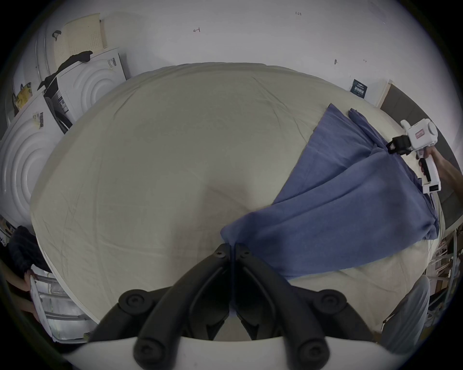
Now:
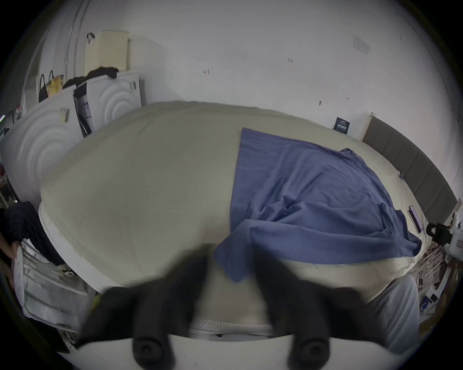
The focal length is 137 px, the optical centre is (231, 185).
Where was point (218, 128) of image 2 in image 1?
[217, 92]
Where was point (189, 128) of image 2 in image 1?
[177, 96]
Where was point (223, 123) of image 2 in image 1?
[224, 84]
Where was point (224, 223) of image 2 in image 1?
hidden
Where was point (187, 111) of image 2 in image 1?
[175, 75]
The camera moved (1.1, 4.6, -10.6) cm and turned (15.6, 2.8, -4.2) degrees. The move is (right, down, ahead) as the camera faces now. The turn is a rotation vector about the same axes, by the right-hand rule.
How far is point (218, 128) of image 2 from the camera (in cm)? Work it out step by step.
In image 1: (217, 92)
Lens distortion: too large to triangulate
Depth: about 38.3 cm
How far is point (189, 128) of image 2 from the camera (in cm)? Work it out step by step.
In image 1: (177, 96)
Lens distortion: too large to triangulate
Depth: about 36.9 cm
